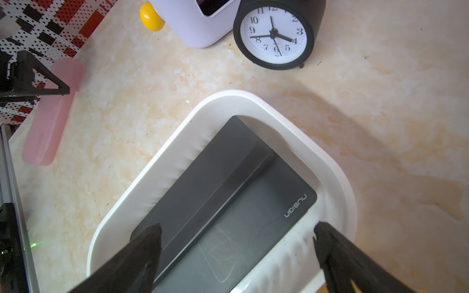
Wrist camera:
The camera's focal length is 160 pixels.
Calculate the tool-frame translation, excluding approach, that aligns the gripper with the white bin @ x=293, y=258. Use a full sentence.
In the plane at right angles to the fingers, the tool must move to align with the white bin @ x=293, y=258 by 2.1 inches to the right and 2.8 inches down.

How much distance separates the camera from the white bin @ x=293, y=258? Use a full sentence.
In this image, the depth of the white bin @ x=293, y=258 is roughly 6.1 inches.

